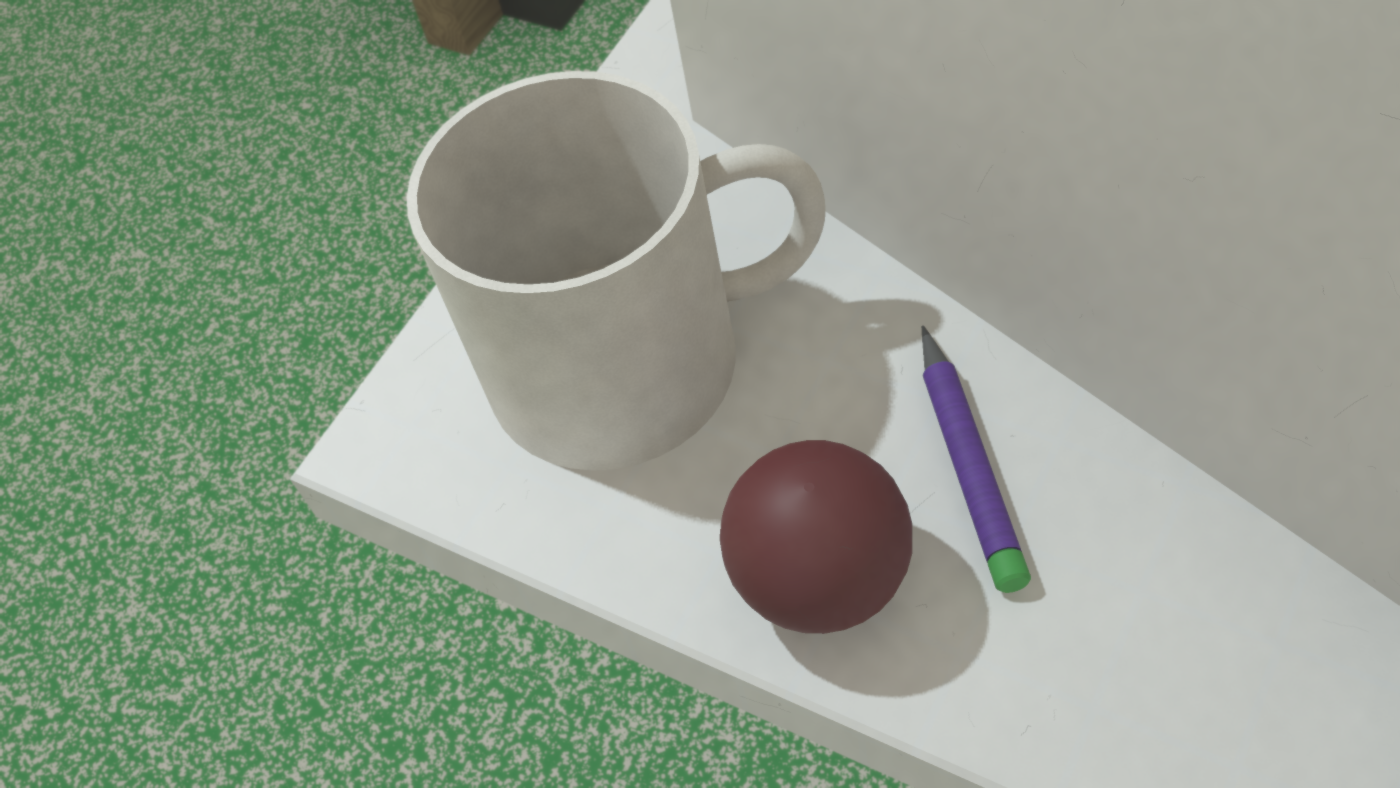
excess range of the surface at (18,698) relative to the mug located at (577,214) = 0.750 m
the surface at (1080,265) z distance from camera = 0.426 m
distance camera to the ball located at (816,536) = 0.393 m
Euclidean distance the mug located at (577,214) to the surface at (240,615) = 0.882 m
